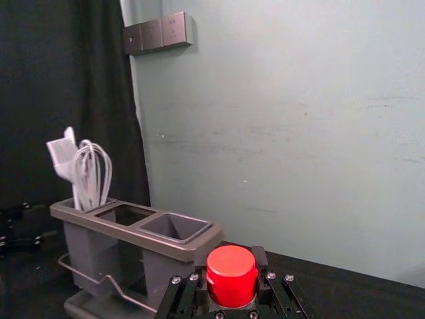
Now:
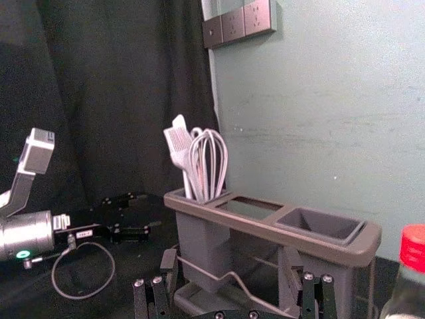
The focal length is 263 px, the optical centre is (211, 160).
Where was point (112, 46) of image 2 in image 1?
[18, 45]
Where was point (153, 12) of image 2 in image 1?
[68, 13]
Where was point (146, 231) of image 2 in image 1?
[37, 242]
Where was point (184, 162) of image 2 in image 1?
[70, 173]
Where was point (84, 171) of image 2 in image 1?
out of view
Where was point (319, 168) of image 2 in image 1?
[231, 173]
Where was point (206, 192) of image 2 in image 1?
[95, 201]
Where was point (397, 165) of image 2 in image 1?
[292, 170]
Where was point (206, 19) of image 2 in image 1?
[126, 26]
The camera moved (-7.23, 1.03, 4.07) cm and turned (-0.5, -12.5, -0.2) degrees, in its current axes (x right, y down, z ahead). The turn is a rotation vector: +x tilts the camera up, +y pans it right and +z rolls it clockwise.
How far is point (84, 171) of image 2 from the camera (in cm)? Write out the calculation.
In image 1: out of view, so can't triangulate
Depth ~ 79.0 cm
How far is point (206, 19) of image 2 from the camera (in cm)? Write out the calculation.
In image 1: (126, 26)
Lens distortion: small
Corrected for the turn = (126, 26) rotated by (0.5, 12.5, 0.2) degrees = (186, 29)
Disparity in x = 186 - 206 = -20 px
Pixels from centre = 186 - 211 = -25 px
Depth = (focal length * move right - pixels from centre * move ahead) / disparity = (263 * (-7.23) - (-25) * 4.07) / (-20) = (-1901.49 - (-101.75)) / (-20) = -1799.74 / (-20) = 90.0 cm
